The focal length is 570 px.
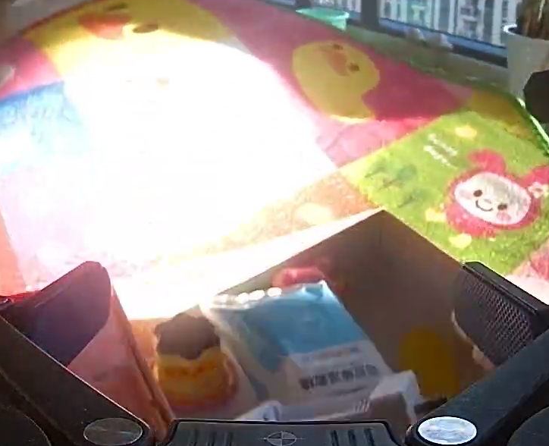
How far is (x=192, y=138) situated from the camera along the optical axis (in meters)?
0.495

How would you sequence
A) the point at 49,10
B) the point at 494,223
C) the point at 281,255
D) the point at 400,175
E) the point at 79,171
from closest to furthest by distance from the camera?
1. the point at 281,255
2. the point at 79,171
3. the point at 494,223
4. the point at 400,175
5. the point at 49,10

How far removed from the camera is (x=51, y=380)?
7.6 cm

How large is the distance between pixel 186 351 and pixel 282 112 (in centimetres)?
30.3

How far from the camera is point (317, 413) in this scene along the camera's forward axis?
0.270 meters

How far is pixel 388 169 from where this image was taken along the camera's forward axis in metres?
0.537

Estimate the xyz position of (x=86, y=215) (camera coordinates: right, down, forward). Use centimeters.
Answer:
(-14.7, -0.3, 43.1)

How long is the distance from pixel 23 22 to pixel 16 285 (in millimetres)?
788

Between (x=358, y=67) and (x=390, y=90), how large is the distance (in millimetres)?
47

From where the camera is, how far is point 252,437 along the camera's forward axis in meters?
0.066

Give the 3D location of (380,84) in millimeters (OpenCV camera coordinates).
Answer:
(120, -154, 619)

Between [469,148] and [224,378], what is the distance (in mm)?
368

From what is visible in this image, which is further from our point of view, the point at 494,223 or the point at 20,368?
the point at 494,223

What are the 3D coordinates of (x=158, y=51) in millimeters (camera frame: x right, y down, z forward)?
(-118, -170, 544)

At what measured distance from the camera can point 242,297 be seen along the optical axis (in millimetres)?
329

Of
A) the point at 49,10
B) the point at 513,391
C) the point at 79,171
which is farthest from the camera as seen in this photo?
the point at 49,10

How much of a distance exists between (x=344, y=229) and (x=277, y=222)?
110 mm

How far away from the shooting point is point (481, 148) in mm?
554

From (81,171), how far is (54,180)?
0.024 m

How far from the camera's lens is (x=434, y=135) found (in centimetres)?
57.3

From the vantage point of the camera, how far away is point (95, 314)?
0.424 feet

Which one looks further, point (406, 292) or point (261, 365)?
point (406, 292)

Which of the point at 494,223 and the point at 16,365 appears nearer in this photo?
the point at 16,365
